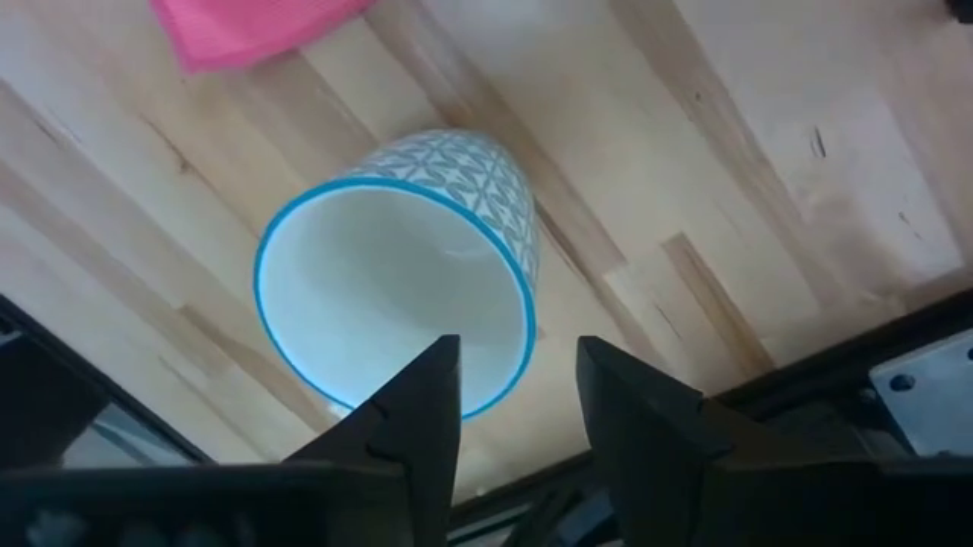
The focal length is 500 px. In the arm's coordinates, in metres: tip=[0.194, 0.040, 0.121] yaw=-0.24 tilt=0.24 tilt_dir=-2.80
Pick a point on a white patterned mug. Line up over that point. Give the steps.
White patterned mug: pixel (414, 237)
Where the gripper would land: (569, 176)
Offset right in the image ≈ -0.072 m
Offset up in the image ≈ -0.032 m
Image right, in the arm's axes = (cos(yaw), sin(yaw)) = (cos(-0.24), sin(-0.24)) = (0.971, -0.238)
Image up, in the arm's axes = (-sin(yaw), cos(yaw)) = (0.238, 0.971)
Move = offset right * image right + offset up * image up = -0.072 * (0.971, -0.238) + (-0.032) * (0.238, 0.971) = (-0.078, -0.014) m
New position = tip + move = (0.194, 0.040) + (-0.078, -0.014) = (0.116, 0.026) m
Length of the move = sqrt((-0.078)^2 + (-0.014)^2) = 0.079 m
Lined up before moving (within 0.02 m)? 0.079 >= 0.02, so no
